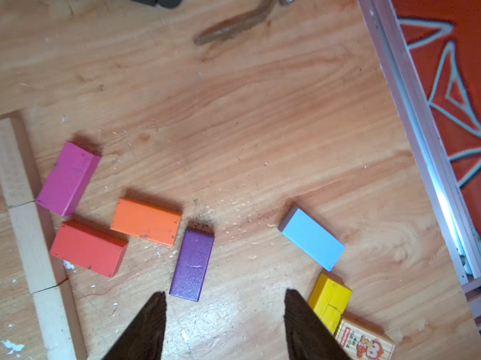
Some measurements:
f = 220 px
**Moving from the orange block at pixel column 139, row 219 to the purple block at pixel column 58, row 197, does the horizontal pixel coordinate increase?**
no

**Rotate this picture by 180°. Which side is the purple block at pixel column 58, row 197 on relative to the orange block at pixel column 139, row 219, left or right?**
right

